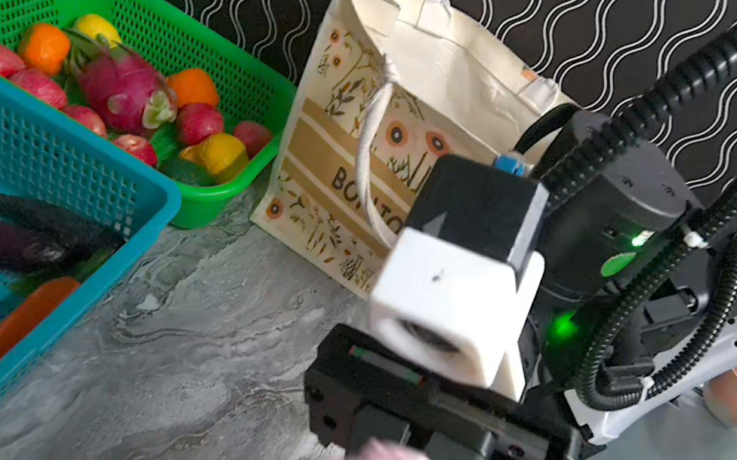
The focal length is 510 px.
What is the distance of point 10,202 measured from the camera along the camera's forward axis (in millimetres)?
549

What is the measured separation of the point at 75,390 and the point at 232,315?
0.162 metres

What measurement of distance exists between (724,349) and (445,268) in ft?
1.278

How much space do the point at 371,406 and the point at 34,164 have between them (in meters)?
0.536

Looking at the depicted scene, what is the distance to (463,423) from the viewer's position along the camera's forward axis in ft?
0.541

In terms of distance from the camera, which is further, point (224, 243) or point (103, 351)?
point (224, 243)

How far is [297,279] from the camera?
2.138ft

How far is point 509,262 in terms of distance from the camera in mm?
113

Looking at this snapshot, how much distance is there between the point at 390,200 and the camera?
0.573 metres

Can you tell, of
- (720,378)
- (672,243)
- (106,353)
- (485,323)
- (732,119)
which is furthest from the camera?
(720,378)

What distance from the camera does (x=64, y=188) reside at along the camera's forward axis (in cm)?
56.9

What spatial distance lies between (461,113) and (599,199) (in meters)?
0.451

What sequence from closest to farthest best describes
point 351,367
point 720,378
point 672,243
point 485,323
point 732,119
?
point 485,323
point 351,367
point 672,243
point 732,119
point 720,378

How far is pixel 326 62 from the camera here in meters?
0.558

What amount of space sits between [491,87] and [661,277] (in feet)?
1.388

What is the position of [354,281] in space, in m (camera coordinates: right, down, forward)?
(-0.015, 0.066, 0.666)

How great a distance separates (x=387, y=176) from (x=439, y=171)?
440mm

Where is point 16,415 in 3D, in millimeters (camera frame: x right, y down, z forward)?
(-299, 152, 453)

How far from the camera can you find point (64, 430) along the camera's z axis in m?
0.456

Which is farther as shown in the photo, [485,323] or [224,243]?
[224,243]

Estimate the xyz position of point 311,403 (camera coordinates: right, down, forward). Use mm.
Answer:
(-21, 62, 191)

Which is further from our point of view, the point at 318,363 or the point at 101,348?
the point at 101,348

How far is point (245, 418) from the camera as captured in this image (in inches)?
20.21
